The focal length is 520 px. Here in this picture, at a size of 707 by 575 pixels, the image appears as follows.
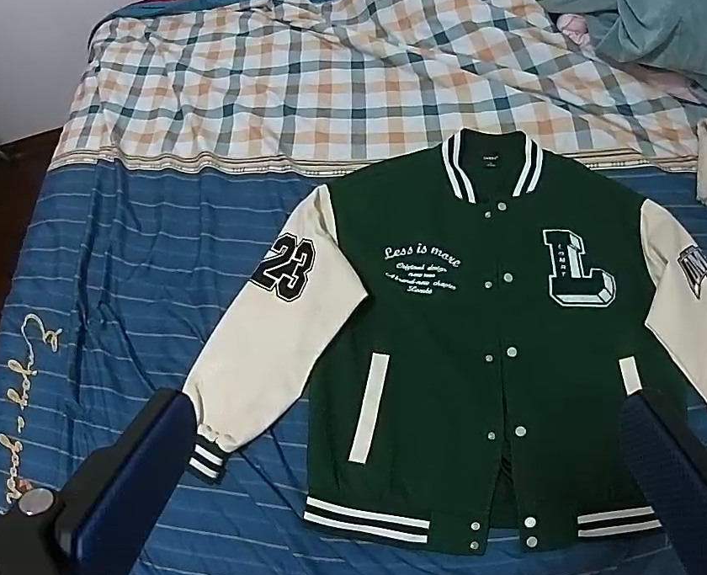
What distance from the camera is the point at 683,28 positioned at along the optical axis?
658mm

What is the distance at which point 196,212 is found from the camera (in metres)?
0.894

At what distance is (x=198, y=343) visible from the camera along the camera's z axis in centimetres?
78.6

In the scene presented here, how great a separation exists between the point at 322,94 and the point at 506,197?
42.9 cm

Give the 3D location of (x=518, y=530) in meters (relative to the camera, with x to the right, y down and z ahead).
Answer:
(0.202, 0.318, 0.590)

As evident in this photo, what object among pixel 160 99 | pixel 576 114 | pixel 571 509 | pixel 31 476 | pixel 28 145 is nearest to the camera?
pixel 571 509

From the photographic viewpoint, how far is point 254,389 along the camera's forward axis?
730 mm

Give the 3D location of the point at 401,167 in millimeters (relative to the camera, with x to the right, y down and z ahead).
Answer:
(80, -204, 862)

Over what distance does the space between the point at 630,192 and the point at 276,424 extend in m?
0.676

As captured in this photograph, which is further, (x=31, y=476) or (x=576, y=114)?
(x=576, y=114)

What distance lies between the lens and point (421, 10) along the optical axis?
3.212ft

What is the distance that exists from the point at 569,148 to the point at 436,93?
0.914ft

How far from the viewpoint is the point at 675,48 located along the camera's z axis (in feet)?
2.291

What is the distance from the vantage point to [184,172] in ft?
3.085

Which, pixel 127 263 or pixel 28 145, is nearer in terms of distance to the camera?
pixel 127 263

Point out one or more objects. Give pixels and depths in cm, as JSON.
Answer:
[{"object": "green varsity jacket", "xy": [469, 332], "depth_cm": 72.8}]

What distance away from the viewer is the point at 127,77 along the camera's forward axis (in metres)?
1.077

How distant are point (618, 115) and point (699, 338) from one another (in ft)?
1.469
